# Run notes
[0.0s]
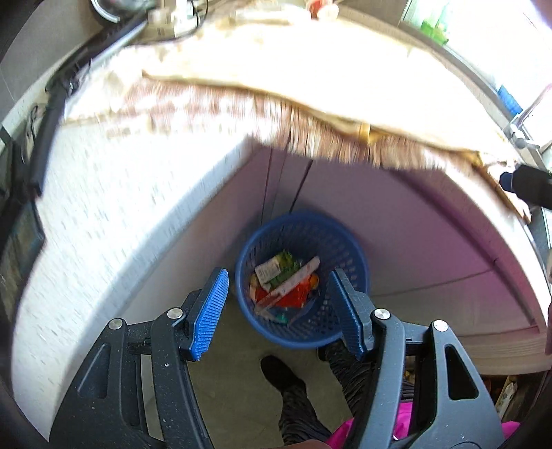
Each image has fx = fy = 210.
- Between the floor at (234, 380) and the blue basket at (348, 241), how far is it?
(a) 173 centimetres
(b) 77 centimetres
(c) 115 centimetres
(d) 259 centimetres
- (b)
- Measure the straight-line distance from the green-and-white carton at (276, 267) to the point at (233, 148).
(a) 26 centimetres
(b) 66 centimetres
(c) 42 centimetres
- (c)
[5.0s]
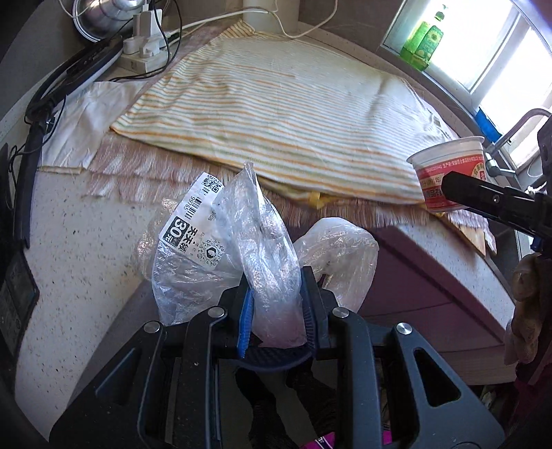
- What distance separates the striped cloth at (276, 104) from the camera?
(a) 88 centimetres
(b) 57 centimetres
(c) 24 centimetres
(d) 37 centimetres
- (c)
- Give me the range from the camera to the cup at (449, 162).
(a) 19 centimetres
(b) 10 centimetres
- (b)
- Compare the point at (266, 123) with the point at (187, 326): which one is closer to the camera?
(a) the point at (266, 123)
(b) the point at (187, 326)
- (b)
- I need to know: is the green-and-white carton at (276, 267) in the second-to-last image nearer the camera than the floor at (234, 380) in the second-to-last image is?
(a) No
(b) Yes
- (b)
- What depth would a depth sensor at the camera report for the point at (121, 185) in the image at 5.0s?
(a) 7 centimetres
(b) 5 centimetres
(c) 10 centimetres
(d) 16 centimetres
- (d)
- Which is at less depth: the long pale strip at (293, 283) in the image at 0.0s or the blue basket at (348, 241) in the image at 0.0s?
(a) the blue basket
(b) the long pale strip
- (a)
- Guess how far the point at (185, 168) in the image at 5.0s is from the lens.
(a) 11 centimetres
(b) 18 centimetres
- (b)
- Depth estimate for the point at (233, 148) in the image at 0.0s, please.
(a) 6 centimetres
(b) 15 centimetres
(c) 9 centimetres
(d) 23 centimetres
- (b)
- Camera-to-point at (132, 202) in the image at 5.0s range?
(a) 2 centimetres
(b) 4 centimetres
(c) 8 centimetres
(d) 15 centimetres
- (d)
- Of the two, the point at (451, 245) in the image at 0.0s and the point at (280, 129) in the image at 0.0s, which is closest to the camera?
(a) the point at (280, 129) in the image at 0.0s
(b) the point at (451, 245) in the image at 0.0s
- (a)
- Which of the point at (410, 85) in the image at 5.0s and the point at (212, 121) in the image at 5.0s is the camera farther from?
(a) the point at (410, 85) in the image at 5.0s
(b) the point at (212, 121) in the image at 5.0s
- (a)
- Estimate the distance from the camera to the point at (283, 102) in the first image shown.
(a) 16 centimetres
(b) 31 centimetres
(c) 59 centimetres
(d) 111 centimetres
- (a)
